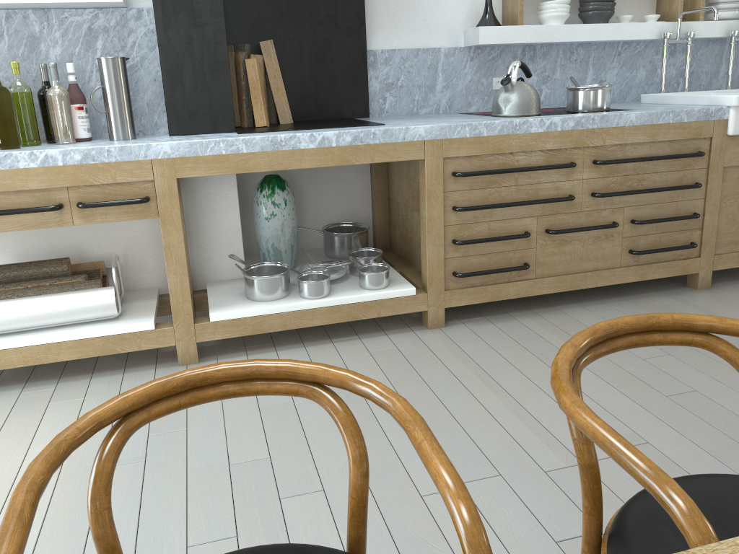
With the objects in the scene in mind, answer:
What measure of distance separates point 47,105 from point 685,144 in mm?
2985

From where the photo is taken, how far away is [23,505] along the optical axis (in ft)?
2.42

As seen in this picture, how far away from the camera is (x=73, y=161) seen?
8.12 feet

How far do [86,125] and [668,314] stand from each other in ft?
8.06

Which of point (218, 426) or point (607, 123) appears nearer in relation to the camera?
point (218, 426)

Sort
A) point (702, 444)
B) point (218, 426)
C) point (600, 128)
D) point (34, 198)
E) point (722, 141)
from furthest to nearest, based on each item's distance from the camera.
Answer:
point (722, 141) → point (600, 128) → point (34, 198) → point (218, 426) → point (702, 444)

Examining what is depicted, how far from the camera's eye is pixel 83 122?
8.96 ft

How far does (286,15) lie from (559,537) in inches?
110

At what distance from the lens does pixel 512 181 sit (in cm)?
301

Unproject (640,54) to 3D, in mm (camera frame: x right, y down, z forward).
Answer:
(1714, -1287, 4045)

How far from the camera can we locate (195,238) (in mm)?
3169

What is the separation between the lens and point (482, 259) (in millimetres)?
3066

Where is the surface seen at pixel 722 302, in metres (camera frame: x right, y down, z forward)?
(1.79, 0.23, 3.25)

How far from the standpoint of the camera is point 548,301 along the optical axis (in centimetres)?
337

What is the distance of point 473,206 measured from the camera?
9.62 feet

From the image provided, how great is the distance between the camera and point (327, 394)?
102 cm

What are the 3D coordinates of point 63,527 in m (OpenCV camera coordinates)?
(-0.85, 0.75, 1.78)

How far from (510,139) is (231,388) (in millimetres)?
2231

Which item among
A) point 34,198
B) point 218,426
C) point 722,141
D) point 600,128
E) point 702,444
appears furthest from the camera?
point 722,141

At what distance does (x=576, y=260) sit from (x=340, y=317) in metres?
1.23

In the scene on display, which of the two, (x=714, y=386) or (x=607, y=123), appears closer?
(x=714, y=386)

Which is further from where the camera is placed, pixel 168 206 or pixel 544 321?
pixel 544 321

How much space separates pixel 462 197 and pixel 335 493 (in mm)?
1546
